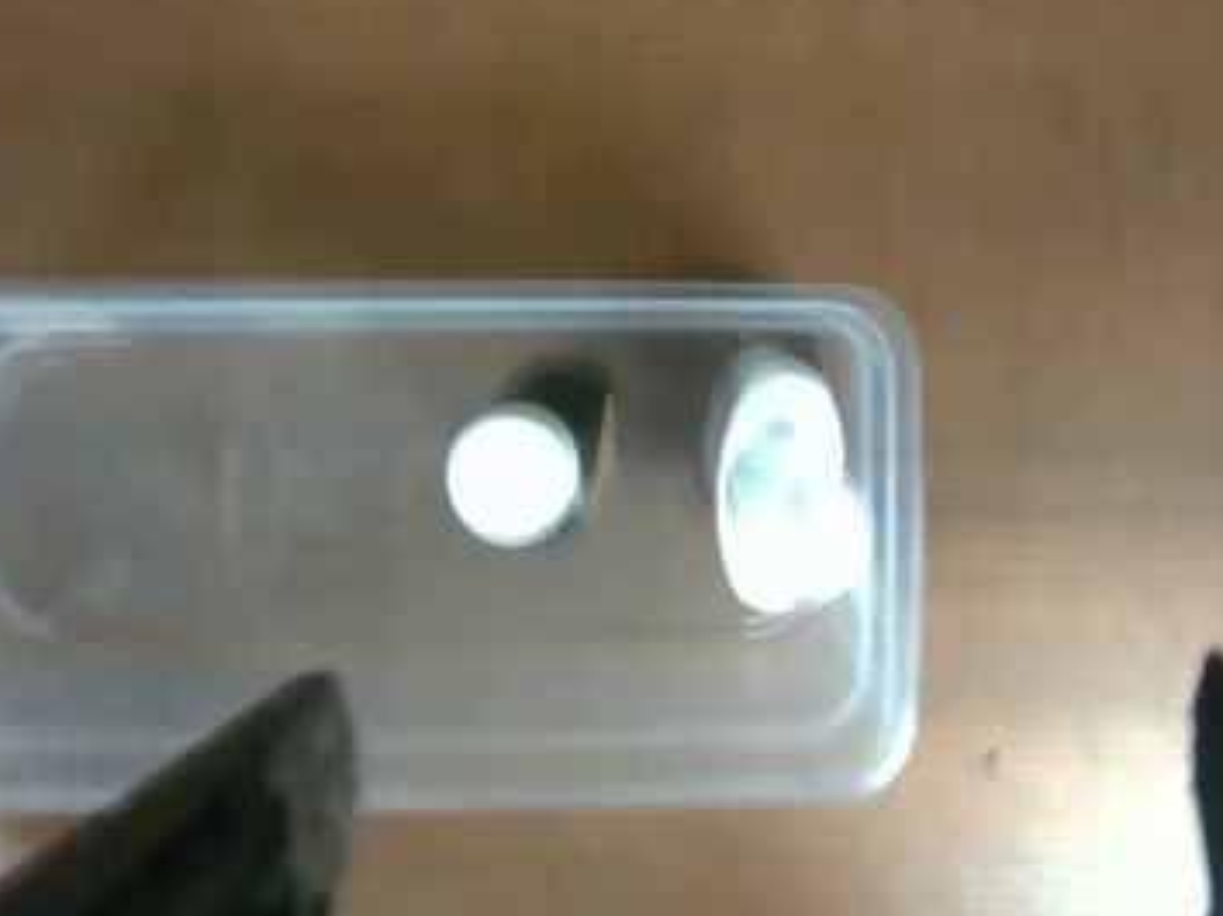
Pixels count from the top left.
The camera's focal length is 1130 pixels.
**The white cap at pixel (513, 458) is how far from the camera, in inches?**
10.9 in

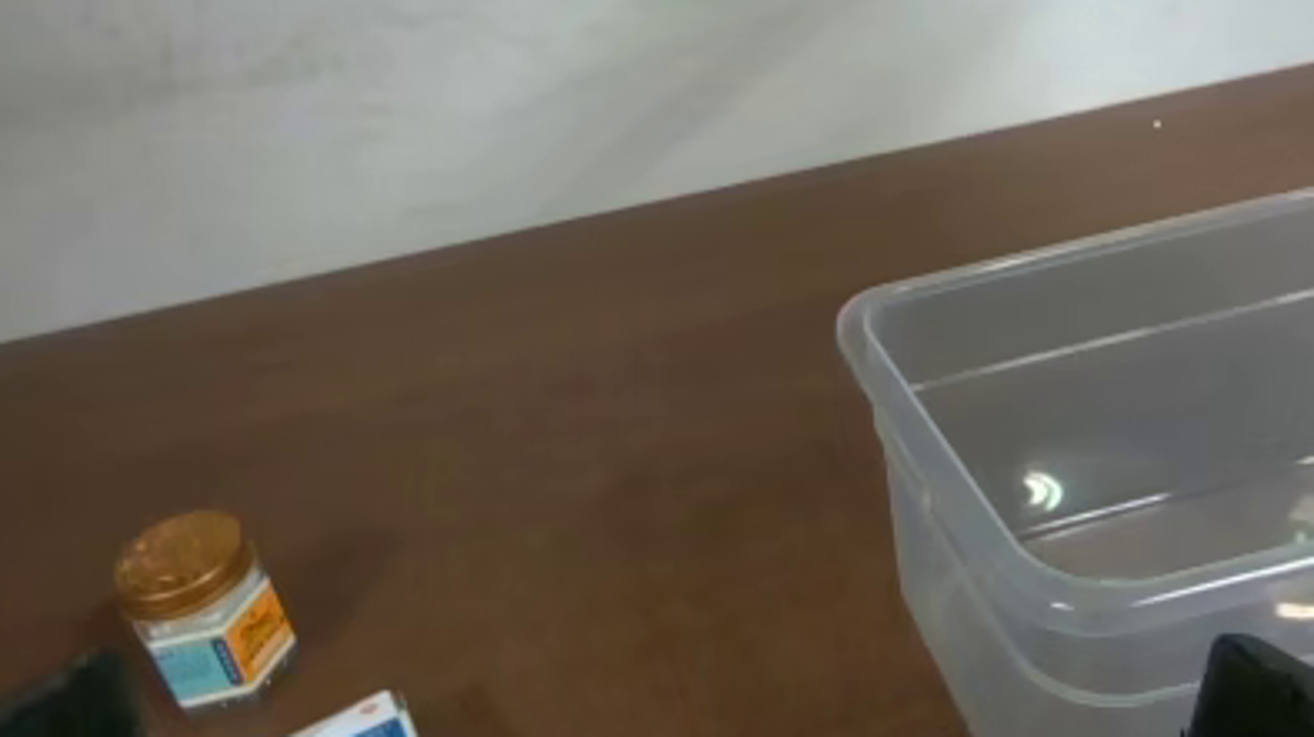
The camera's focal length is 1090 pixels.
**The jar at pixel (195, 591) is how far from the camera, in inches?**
12.3 in

